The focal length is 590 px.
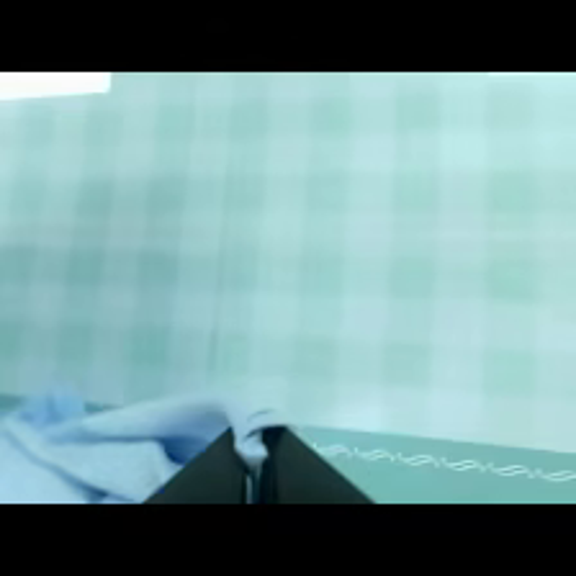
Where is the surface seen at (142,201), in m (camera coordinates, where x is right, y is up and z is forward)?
(-0.104, 0.117, 0.574)

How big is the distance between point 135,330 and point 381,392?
0.760 feet

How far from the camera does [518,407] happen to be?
464 millimetres

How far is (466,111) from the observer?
0.51 m

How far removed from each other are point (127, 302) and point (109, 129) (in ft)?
0.59

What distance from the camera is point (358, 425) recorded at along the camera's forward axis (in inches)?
19.35

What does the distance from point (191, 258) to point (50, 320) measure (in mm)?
154

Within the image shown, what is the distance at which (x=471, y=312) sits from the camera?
48.5cm

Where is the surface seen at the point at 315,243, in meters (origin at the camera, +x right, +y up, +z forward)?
(0.058, 0.070, 0.527)

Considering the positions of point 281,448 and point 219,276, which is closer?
point 281,448

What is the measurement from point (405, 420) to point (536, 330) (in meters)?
0.13

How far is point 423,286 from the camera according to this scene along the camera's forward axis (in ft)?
1.63

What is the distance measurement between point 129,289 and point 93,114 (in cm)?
19.1

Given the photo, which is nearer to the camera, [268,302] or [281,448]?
[281,448]

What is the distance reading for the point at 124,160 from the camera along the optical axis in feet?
1.93

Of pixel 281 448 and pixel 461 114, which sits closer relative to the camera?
pixel 281 448

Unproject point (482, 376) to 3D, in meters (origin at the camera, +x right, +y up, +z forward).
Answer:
(0.187, -0.044, 0.474)

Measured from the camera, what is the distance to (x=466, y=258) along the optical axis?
0.49 meters

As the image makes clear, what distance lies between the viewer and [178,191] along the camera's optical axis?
567mm

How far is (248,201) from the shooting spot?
54.9 centimetres

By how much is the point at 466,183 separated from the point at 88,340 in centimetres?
37.0
